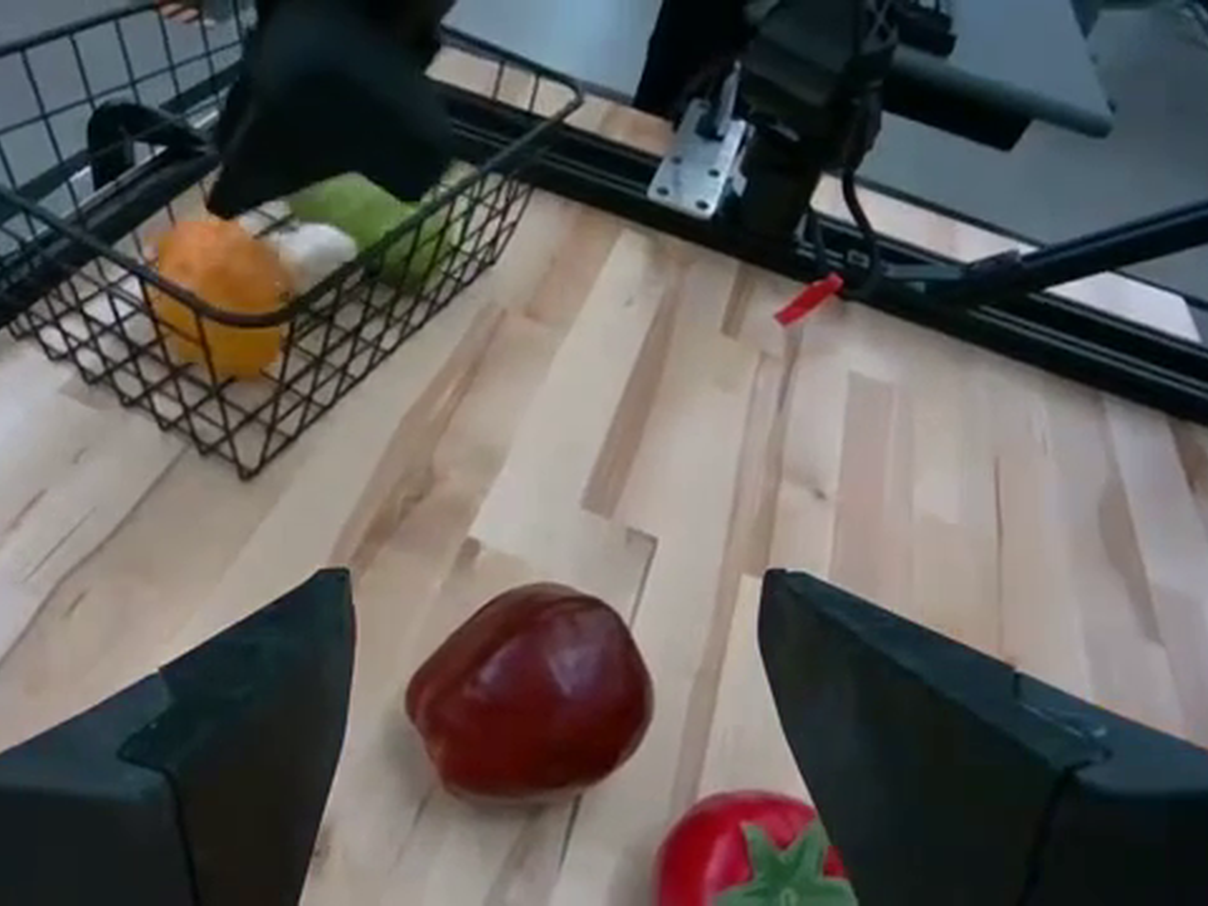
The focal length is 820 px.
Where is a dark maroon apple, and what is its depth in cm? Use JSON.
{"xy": [527, 703], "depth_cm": 27.0}
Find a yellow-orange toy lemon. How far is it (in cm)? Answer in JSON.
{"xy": [220, 262], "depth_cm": 40.2}
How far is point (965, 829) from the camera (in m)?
0.068
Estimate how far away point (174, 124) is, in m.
0.519
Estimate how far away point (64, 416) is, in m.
0.396
